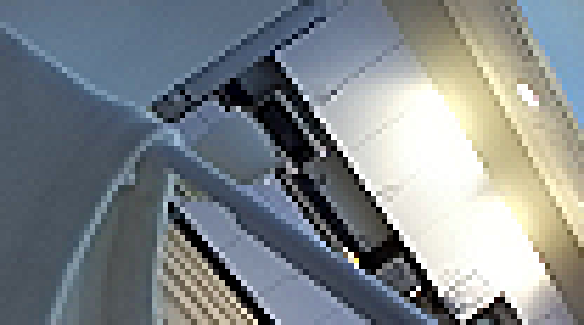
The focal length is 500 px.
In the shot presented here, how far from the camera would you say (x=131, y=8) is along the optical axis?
0.26 metres

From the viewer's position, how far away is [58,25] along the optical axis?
0.26m

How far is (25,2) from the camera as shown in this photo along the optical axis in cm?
25.3

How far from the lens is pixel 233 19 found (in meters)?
0.27

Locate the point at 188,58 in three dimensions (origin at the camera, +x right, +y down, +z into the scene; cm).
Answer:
(-5.4, -5.6, 28.0)

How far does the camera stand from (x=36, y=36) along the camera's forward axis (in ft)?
0.86

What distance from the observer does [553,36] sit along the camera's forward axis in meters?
3.05

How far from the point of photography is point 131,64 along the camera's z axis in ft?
0.91

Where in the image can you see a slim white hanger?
(294, 249)

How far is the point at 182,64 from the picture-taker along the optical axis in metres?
0.28
